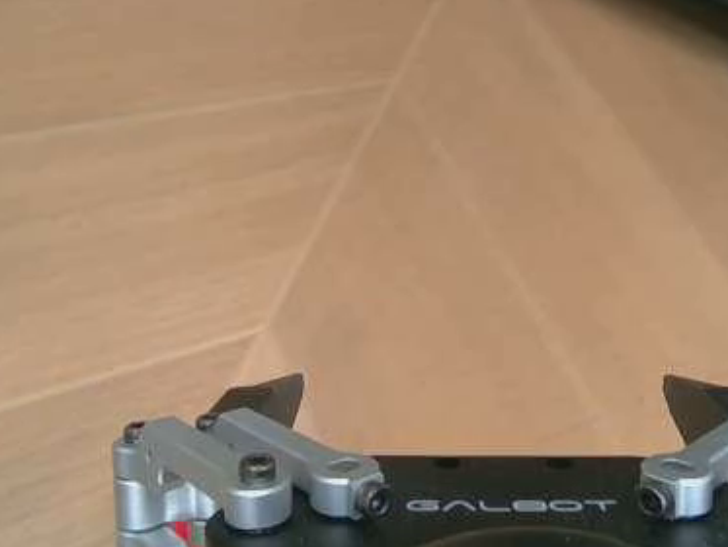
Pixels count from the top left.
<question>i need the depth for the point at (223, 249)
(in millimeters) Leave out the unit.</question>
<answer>327</answer>
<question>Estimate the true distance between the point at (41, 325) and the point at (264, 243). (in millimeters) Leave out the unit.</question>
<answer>90</answer>
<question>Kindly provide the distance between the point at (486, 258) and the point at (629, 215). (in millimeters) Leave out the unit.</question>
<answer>97</answer>
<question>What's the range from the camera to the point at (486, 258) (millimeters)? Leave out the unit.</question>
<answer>350</answer>
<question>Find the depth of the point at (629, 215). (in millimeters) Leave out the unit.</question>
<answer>392</answer>
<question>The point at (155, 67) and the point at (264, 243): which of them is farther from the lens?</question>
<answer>point at (155, 67)</answer>
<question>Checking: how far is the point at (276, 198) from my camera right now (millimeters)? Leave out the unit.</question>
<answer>349</answer>
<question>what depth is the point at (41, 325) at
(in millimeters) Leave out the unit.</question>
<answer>290</answer>
